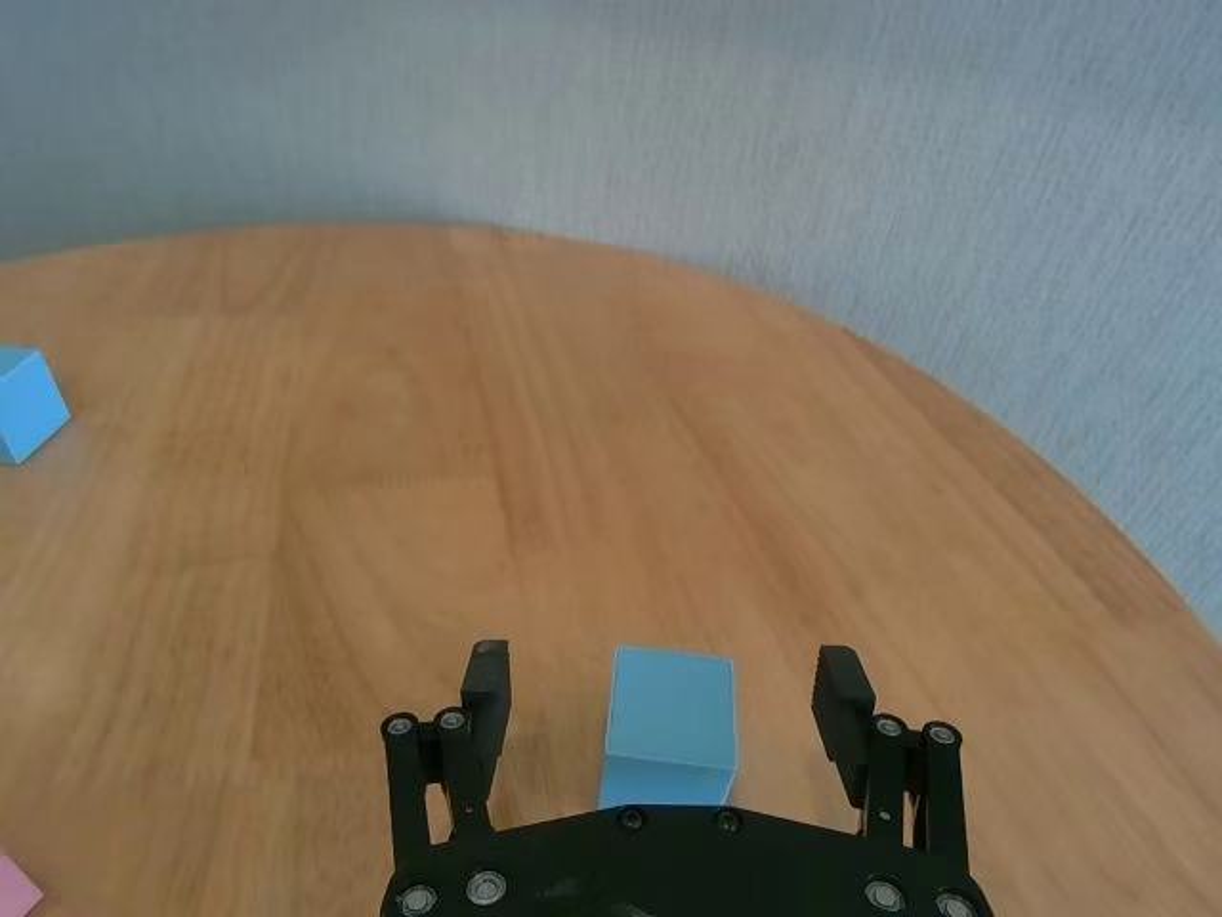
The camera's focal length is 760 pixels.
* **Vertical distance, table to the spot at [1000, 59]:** 5.0 inches
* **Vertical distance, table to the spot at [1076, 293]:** 0.9 inches
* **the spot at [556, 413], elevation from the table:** 0.0 inches
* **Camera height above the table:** 7.3 inches
